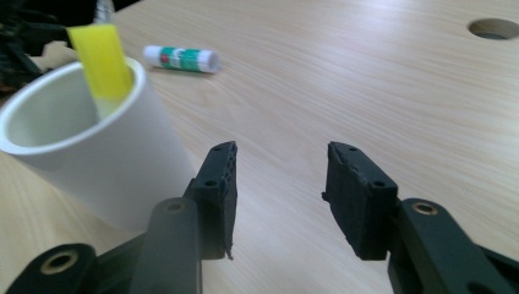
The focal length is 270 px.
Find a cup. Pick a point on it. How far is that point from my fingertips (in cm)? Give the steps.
Where the fingertips would meet: pixel (280, 162), depth ≈ 11.2 cm
Cup: pixel (92, 152), depth ≈ 13.5 cm
Forward = object depth − fingertip depth = 13.5 − 11.2 = 2.3 cm
Right of the fingertips ≈ -9.4 cm
Down from the fingertips ≈ -0.4 cm
Total distance = √(forward² + right² + down²) = √(2.3² + (-9.4)² + (-0.4)²) = 9.7 cm
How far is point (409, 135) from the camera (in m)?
0.219
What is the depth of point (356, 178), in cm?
7.9
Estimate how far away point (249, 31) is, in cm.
37.8
